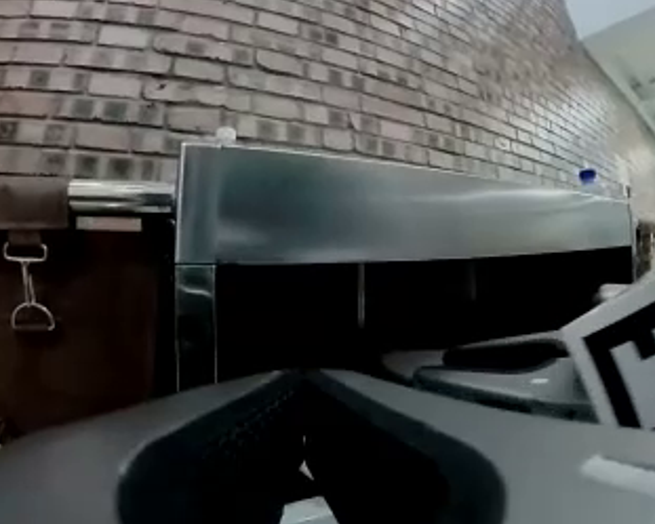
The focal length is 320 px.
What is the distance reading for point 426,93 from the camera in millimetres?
913

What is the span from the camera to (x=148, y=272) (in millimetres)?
213

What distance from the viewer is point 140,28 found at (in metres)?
0.519

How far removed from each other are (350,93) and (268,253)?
73.4 centimetres

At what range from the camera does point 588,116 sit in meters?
1.655

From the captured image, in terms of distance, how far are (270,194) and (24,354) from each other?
21.0 centimetres

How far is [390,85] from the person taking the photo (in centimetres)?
84.3

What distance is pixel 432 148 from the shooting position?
92.1 centimetres

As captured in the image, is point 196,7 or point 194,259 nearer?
point 194,259

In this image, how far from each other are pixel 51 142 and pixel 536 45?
2140mm

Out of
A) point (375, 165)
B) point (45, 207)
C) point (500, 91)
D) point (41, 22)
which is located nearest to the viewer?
point (45, 207)

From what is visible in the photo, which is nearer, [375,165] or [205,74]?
[375,165]

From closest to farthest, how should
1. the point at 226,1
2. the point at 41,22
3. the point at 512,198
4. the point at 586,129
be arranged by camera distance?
the point at 512,198 → the point at 41,22 → the point at 226,1 → the point at 586,129

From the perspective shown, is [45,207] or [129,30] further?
[129,30]

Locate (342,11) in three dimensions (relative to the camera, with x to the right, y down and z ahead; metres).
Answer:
(0.055, -0.730, 0.760)

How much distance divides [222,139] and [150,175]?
0.778 feet

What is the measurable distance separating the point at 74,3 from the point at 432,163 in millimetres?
1047

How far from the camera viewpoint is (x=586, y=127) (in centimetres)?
161.0

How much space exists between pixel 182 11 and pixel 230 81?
21.9cm

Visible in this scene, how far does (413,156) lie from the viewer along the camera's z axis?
88.3 cm

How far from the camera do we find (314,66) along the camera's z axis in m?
0.725

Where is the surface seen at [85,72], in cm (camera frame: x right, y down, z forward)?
(-50.3, -38.2, 47.8)

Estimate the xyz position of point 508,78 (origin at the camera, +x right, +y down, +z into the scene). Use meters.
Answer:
(0.815, -0.777, 1.161)
